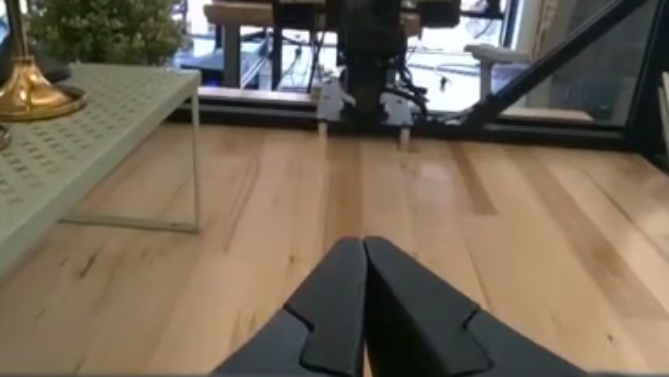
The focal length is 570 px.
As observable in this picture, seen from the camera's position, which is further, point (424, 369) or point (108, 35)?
point (108, 35)

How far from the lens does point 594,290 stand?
45.0cm

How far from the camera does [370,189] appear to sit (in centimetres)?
60.4

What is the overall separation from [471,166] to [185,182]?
334mm

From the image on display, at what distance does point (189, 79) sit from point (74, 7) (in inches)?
9.63

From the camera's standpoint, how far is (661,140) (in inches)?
29.27

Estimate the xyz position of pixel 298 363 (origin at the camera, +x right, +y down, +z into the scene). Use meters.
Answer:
(-0.004, 0.019, 0.062)

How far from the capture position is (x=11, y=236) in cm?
20.6

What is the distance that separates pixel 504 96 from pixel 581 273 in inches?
13.22

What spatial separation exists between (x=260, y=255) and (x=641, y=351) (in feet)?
0.930

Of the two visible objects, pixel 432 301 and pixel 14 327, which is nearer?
pixel 432 301

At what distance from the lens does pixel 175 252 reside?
46.2cm

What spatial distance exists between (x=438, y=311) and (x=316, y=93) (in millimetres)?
777

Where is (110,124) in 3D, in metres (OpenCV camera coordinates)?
(-0.132, -0.037, 0.325)

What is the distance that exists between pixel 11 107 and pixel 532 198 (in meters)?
0.494

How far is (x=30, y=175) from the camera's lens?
25.4cm

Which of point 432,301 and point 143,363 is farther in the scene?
point 143,363

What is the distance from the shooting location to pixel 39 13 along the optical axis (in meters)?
0.579

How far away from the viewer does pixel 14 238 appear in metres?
0.209

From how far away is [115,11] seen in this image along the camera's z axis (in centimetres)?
58.8

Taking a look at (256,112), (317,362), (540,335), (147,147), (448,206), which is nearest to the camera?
(317,362)

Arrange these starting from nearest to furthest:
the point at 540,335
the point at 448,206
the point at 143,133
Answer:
the point at 143,133 < the point at 540,335 < the point at 448,206

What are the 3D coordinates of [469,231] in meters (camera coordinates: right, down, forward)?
(0.124, 0.039, 0.529)
